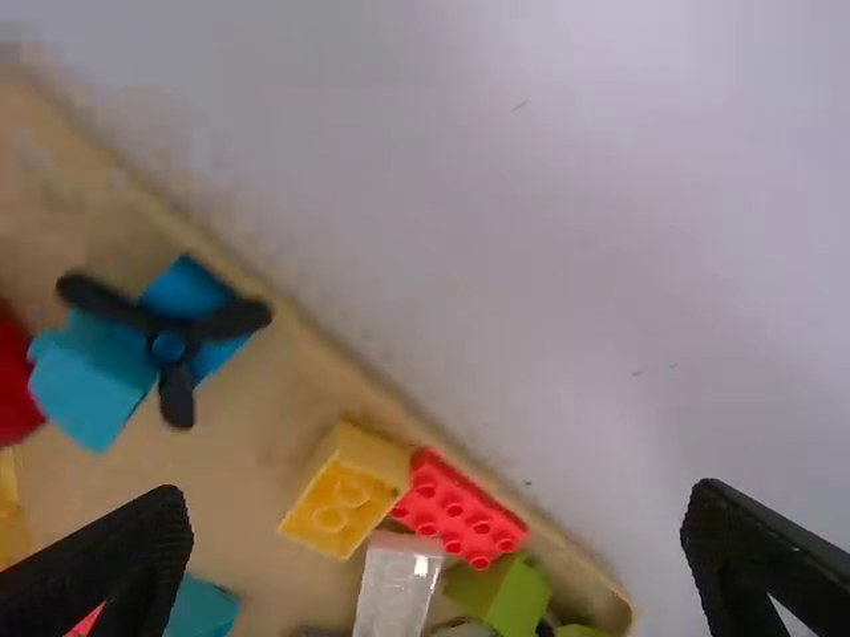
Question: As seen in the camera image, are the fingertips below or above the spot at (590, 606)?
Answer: above

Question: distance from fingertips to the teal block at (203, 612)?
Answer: 20.6 cm

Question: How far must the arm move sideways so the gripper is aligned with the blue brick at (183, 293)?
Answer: 7.7 cm left

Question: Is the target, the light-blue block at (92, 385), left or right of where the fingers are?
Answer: left

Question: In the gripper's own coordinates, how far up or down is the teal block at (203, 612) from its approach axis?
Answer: 15.3 cm down

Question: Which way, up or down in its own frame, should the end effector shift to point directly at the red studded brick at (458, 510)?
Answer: down

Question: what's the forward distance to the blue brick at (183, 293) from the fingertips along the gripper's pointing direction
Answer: 7.4 cm

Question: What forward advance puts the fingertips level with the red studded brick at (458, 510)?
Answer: 8.8 cm

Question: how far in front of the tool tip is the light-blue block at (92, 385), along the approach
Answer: 6.0 cm

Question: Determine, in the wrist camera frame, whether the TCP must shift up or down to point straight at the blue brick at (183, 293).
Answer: up

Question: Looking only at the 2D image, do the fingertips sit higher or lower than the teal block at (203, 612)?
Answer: higher

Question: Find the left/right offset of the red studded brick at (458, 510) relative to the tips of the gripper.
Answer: 0.9 cm right

